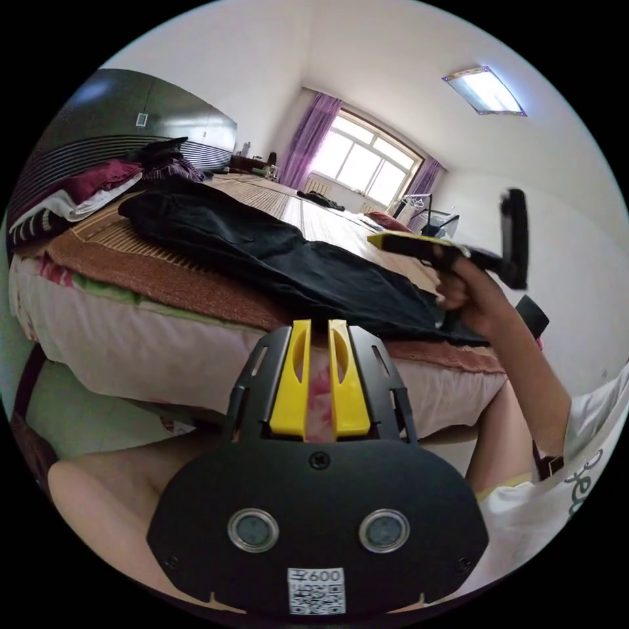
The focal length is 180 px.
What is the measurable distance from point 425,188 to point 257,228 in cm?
772.3

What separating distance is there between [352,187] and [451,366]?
22.769ft

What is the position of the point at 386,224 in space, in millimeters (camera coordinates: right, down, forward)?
(1054, -1512, 2576)

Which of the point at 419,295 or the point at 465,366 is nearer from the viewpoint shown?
the point at 465,366

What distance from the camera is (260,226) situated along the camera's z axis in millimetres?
583

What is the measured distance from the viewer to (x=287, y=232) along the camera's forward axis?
62.7cm

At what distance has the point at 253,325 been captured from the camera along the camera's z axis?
294 millimetres

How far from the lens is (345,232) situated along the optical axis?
3.869 ft

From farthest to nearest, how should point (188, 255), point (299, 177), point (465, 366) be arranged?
point (299, 177), point (465, 366), point (188, 255)

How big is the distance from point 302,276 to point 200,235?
0.274 metres

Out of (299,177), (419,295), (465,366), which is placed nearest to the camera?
(465,366)

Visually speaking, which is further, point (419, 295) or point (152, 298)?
point (419, 295)

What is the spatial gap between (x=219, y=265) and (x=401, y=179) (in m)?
7.710

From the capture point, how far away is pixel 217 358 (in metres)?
0.271

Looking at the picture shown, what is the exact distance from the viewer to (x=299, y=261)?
0.542 m

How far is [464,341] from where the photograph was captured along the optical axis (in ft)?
2.184

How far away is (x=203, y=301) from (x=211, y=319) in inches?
1.43

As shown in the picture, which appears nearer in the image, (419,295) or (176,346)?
(176,346)

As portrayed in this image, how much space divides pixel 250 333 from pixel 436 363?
1.542 ft

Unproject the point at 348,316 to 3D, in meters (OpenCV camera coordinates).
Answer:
(0.061, -0.011, 0.377)

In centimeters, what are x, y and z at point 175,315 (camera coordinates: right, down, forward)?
(-23.1, -0.9, 24.7)

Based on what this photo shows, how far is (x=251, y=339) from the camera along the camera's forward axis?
0.950 ft

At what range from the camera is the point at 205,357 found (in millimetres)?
265
